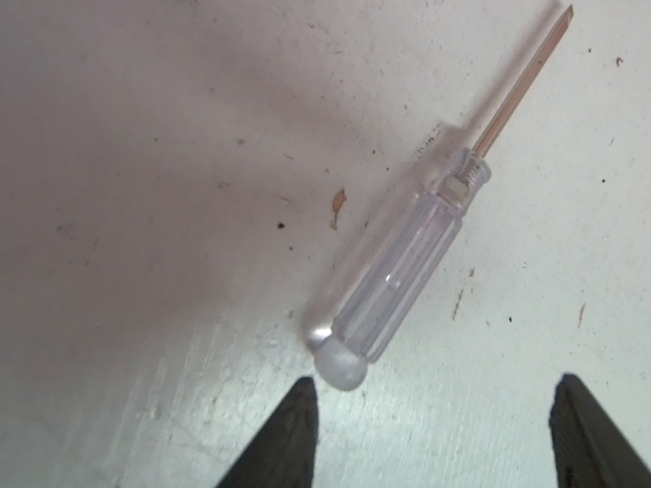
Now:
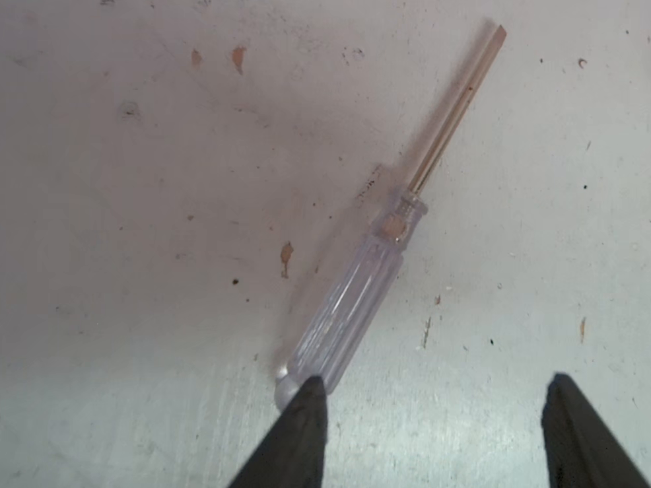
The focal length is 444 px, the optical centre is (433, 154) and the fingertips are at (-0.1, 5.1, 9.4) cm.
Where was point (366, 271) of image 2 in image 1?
[427, 232]
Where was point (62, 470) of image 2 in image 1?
[41, 436]
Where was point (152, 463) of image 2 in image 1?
[157, 430]
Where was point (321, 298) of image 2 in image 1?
[369, 256]
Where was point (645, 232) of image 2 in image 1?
[638, 231]
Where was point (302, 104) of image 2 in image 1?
[378, 36]
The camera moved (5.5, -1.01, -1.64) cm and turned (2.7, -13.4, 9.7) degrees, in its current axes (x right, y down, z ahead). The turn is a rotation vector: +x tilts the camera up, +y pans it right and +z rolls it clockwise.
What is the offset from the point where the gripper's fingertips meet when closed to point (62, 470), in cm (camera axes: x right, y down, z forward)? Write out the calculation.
In image 1: (41, 436)
Lens distortion: small
With the camera's turn undone = (41, 436) rotated by (-2.7, 13.4, -9.7) degrees = (233, 470)
Parallax in x = 233 − 62 = 171 px
Pixels from centre = 233 − 433 = -200 px
Depth = (focal length × move right − pixels from centre × move ahead) ÷ parallax = (444 × 5.5 − (-200) × (-1.64)) ÷ 171 = (2442 − 328) ÷ 171 = 2114 ÷ 171 = 12.4 cm
Right of the camera ≈ -10.4 cm
Down from the camera ≈ 8.3 cm
Offset = (right, down, depth) − fingertips = (-10.4, 8.3, 12.4) − (-0.1, 5.1, 9.4) = (-10.3, 3.2, 3.0) cm
Between the fingers? no
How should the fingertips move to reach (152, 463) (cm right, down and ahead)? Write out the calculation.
In image 1: (157, 430)
Lens distortion: small
With the camera's turn undone = (157, 430) rotated by (-2.7, 13.4, -9.7) degrees = (325, 463)
Parallax in x = 325 − 152 = 173 px
Pixels from centre = 325 − 433 = -108 px
Depth = (focal length × move right − pixels from centre × move ahead) ÷ parallax = (444 × 5.5 − (-108) × (-1.64)) ÷ 173 = (2442 − 177.12) ÷ 173 = 2264.88 ÷ 173 = 13.1 cm
Right of the camera ≈ -8.3 cm
Down from the camera ≈ 8.6 cm
Offset = (right, down, depth) − fingertips = (-8.3, 8.6, 13.1) − (-0.1, 5.1, 9.4) = (-8.2, 3.5, 3.7) cm
Between the fingers? no
